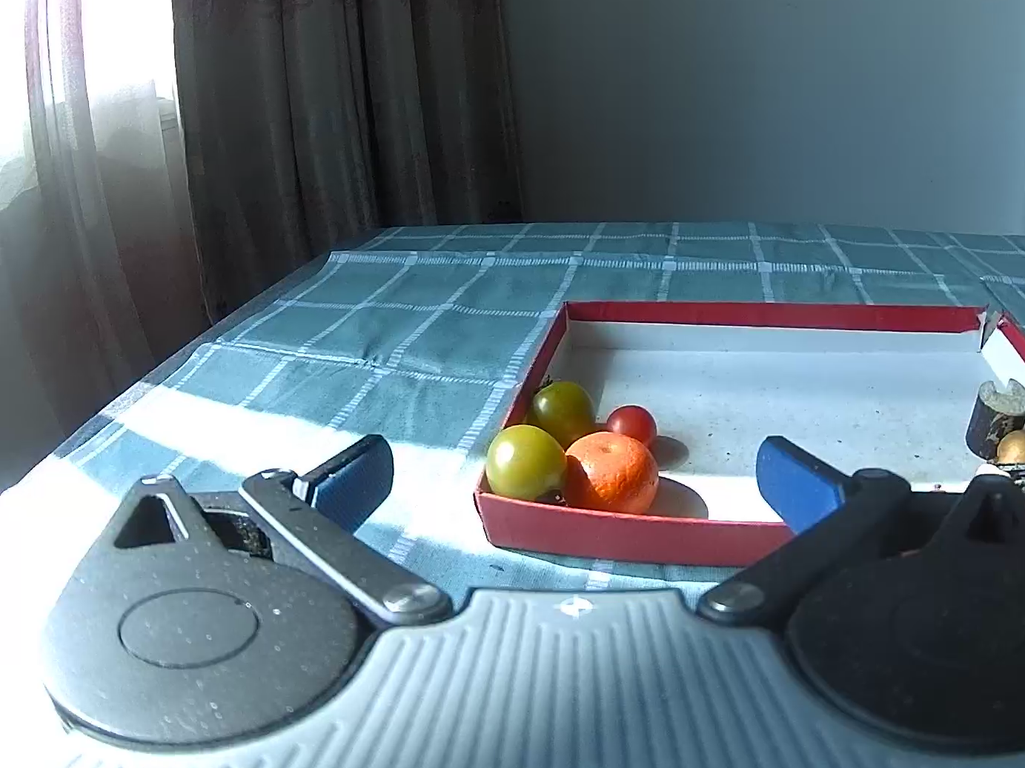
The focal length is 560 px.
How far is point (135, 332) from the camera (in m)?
0.60
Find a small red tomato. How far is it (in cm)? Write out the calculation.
Pixel: (628, 418)
Edge pixels: (611, 412), (657, 432)
Span in the image = √((657 − 611)² + (432 − 412)²) = 50 px
Real span ≈ 2.5 cm
Depth = focal length × real span ÷ span in the image = 560 × 2.5 ÷ 50 = 28.0 cm
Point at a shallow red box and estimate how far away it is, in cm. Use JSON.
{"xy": [868, 385], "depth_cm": 30.9}
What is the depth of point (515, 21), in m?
1.21
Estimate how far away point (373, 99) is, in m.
0.93
